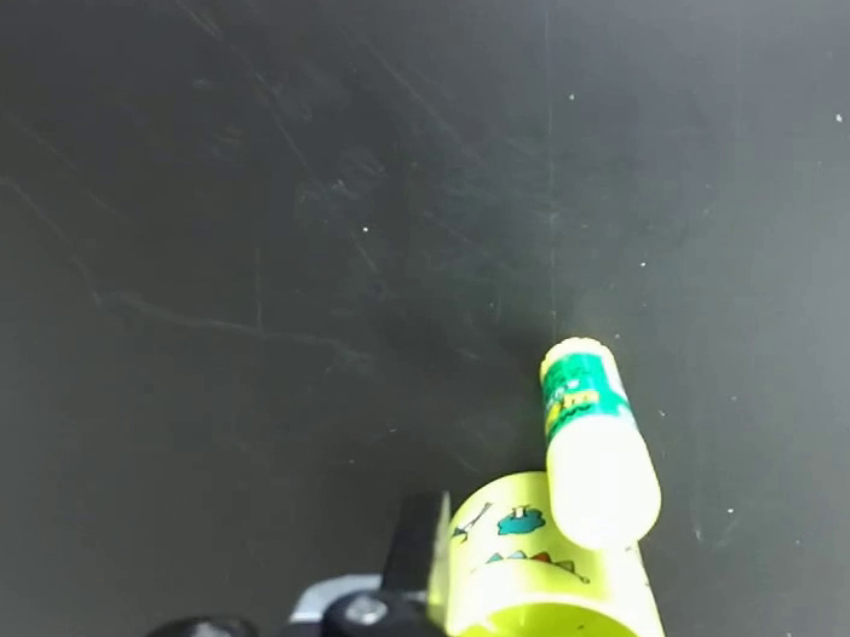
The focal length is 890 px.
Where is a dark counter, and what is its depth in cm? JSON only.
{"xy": [838, 288], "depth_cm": 33.7}
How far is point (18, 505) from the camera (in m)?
0.369
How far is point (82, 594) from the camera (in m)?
0.385
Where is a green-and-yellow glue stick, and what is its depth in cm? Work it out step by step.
Location: (598, 453)
Opposite edges: (545, 450), (642, 435)
Size in pixels = √((642 − 545)² + (450 − 435)²) = 98 px
Physical size ≈ 2.9 cm
Distance = focal length × physical size / size in pixels = 890 × 2.9 / 98 = 26.3 cm
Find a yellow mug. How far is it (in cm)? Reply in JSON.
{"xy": [529, 556], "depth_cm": 29.5}
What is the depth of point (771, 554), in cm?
38.0
